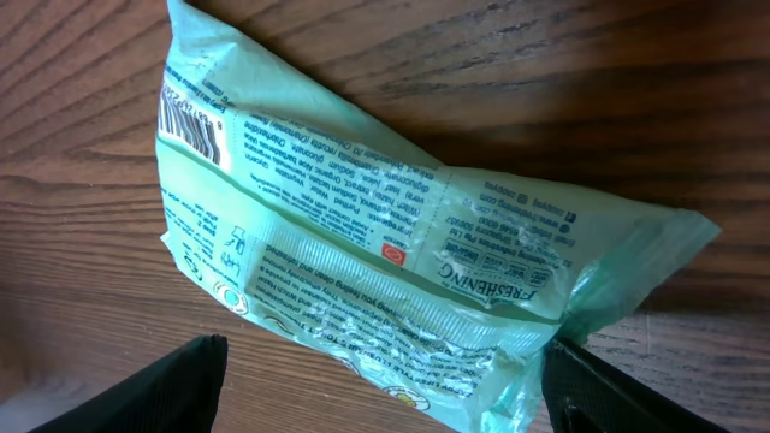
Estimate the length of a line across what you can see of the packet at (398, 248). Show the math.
Actual size: about 12.0 cm
Opposite edges: (156, 148), (597, 330)
Apparent size = sqrt((597 - 156)^2 + (330 - 148)^2) = 477 px
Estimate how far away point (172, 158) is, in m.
0.105
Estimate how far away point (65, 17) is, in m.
0.123
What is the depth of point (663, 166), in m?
0.078
